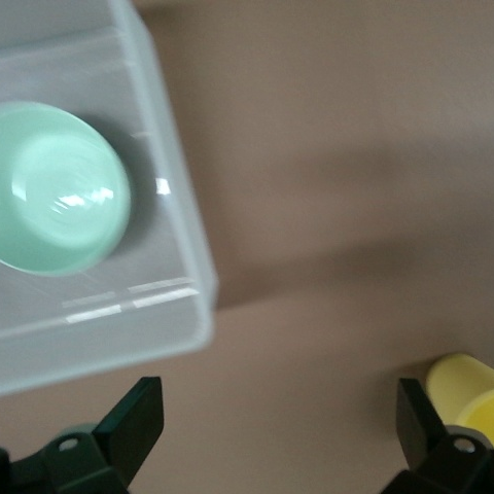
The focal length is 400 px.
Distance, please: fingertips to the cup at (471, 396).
Approximately 20.3cm.
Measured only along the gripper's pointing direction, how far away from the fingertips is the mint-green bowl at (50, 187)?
16.8cm ahead.
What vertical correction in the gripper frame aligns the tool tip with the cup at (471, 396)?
The gripper should go 6.1cm down.
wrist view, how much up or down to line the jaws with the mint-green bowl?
A correction of 10.0cm up.
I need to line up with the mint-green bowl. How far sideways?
19.7cm to the left, roughly.
